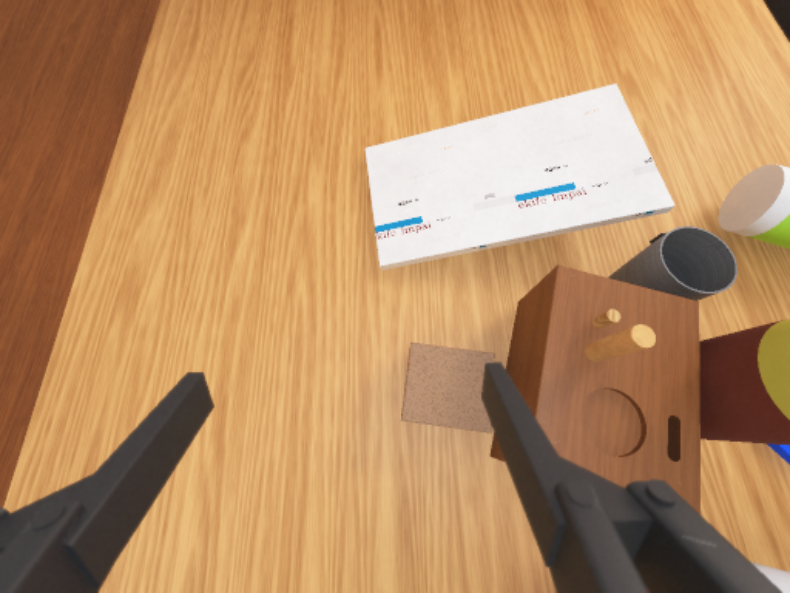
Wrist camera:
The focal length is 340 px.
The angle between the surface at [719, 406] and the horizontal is 90°.
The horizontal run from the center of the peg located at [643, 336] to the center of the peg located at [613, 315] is 20mm.
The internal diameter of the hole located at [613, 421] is 36mm.
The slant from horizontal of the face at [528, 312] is 90°.
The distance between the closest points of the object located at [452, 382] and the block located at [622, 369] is 10mm.
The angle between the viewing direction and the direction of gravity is 20°.
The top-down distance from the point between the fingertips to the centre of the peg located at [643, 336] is 138mm.
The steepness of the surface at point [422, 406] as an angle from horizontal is 0°.
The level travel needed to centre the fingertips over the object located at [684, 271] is 234mm.
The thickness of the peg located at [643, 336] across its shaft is 12mm.
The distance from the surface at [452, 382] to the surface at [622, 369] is 103mm.
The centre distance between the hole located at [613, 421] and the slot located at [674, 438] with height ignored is 33mm.
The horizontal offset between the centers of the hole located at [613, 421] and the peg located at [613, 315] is 58mm.
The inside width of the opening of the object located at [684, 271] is 47mm.
